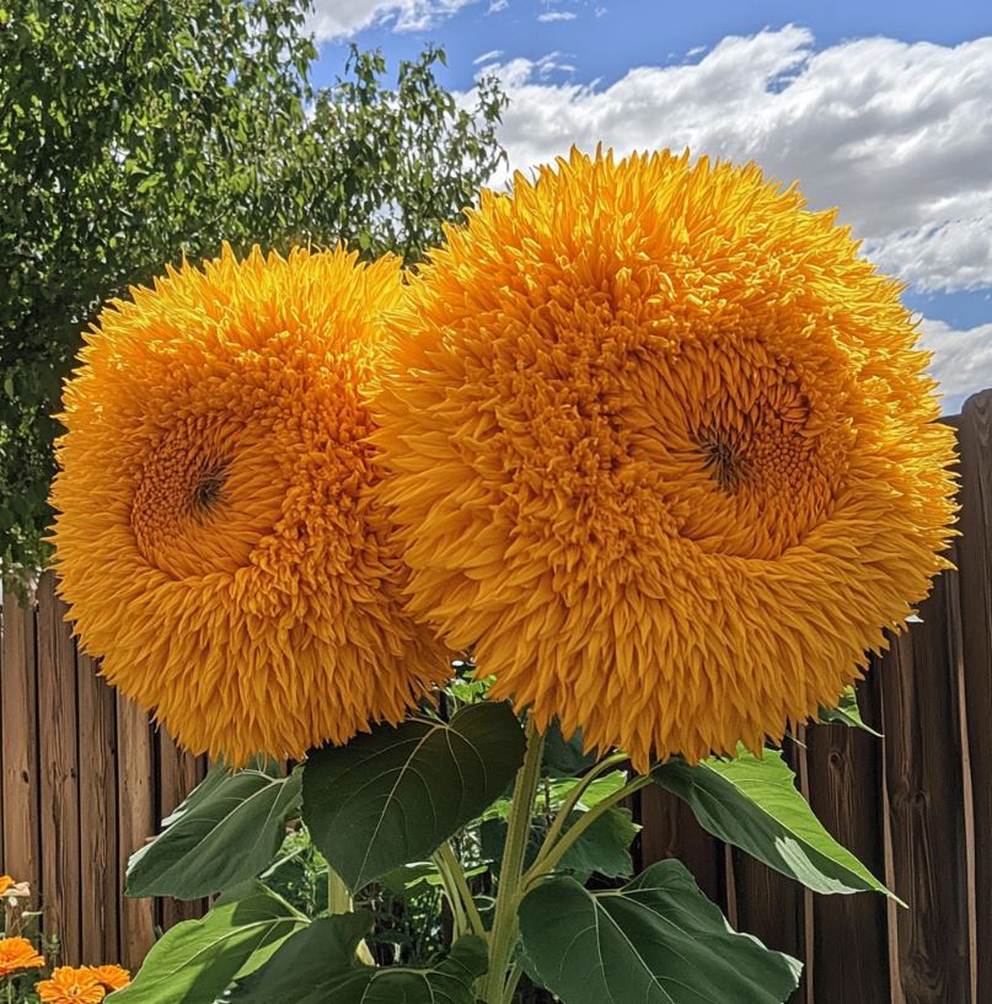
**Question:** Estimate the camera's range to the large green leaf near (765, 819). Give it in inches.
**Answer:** About 38.4 inches.

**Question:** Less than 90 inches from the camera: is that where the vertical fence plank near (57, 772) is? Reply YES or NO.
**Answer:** NO.

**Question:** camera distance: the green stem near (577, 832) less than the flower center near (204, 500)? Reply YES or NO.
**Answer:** NO.

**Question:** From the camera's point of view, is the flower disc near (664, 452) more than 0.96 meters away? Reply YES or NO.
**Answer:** NO.

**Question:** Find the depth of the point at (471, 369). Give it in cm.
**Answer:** About 73.4 centimeters.

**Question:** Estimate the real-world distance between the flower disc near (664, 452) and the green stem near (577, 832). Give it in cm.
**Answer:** About 28.4 centimeters.

